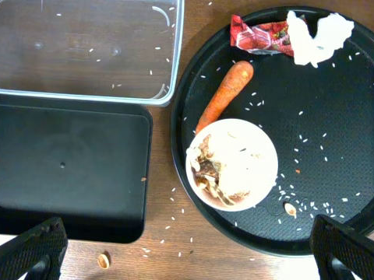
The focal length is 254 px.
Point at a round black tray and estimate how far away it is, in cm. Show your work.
Position in the image: (362, 116)
Edge pixels: (295, 65), (300, 254)
Apparent size = sqrt((300 - 295)**2 + (254 - 65)**2) = 189 px
Actual size ~ 28.0 cm
Depth = focal length * actual size / apparent size = 254 * 28.0 / 189 = 37.6 cm
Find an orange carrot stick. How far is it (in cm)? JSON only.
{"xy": [223, 95], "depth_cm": 35.6}
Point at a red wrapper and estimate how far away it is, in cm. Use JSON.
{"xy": [259, 35], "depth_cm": 36.0}
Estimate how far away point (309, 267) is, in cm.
37.7
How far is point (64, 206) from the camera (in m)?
0.375
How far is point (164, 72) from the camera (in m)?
0.381
